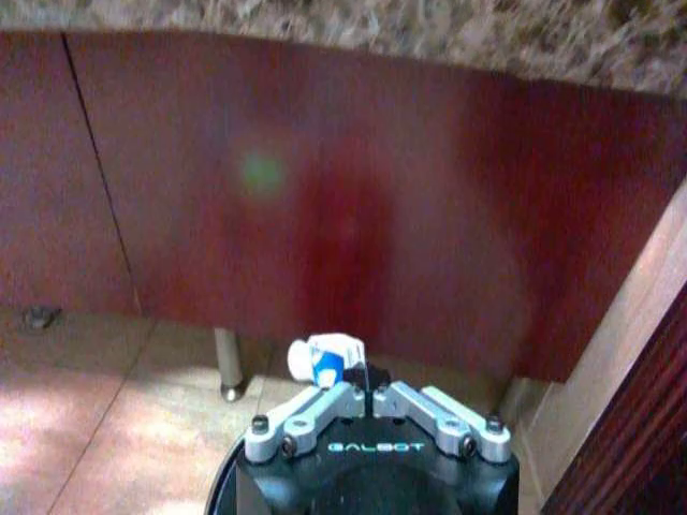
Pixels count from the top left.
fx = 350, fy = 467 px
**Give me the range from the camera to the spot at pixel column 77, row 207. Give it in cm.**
The spot at pixel column 77, row 207 sits about 52 centimetres away.

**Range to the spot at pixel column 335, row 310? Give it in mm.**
Maybe 574 millimetres.

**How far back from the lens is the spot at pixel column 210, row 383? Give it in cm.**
Roughly 78 centimetres from the viewpoint.

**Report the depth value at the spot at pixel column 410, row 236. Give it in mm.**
Its depth is about 500 millimetres.

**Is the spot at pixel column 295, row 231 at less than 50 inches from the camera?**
yes

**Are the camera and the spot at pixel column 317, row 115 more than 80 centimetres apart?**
no

